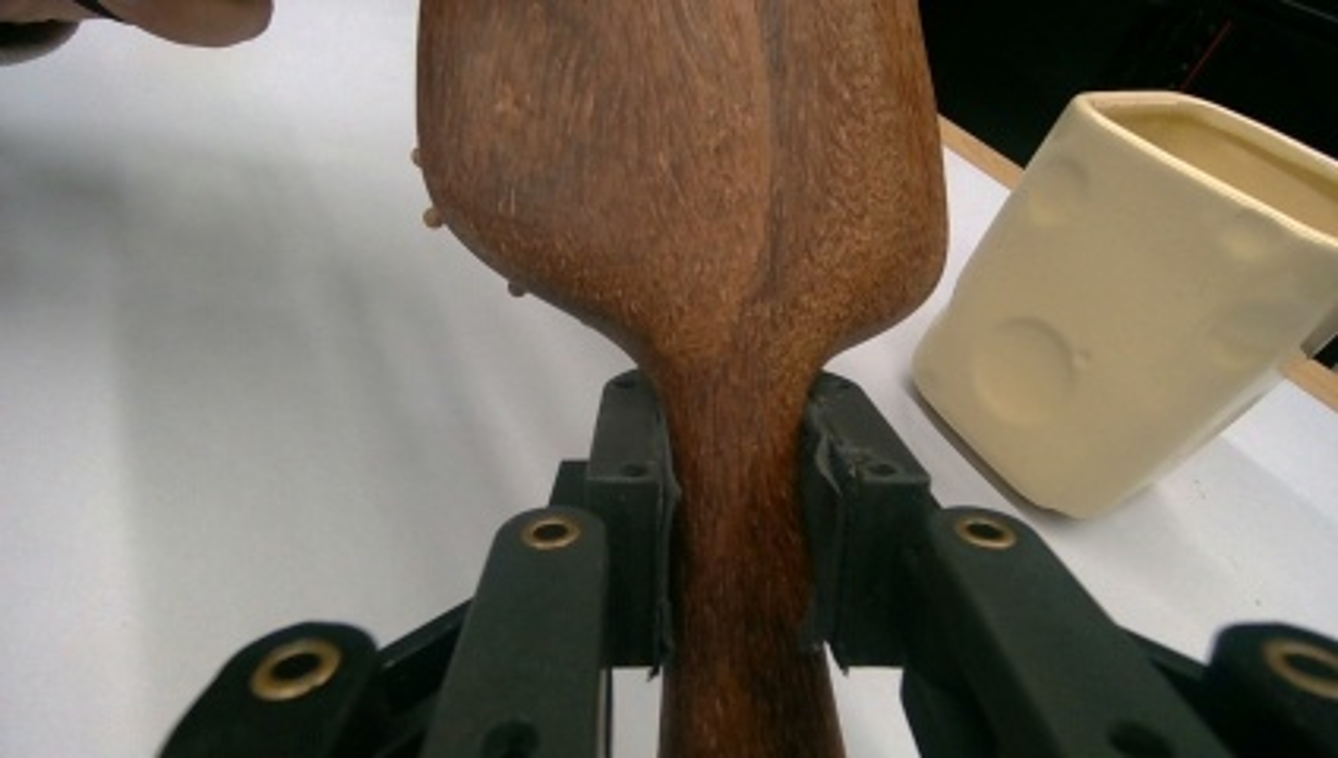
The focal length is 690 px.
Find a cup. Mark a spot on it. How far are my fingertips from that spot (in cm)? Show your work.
Where the fingertips would meet: at (722, 418), depth ≈ 11.2 cm
Cup: at (1109, 317), depth ≈ 18.2 cm
Ahead = object depth − fingertip depth = 18.2 − 11.2 = 7.0 cm
Right of the fingertips ≈ 10.9 cm
Down from the fingertips ≈ -2.3 cm
Distance = √(ahead² + right² + down²) = √(7.0² + 10.9² + (-2.3)²) = 13.2 cm
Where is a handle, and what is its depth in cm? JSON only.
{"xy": [733, 522], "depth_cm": 8.4}
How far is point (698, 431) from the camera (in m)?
0.09
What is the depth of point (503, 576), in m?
0.06
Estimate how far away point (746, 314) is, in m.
0.09
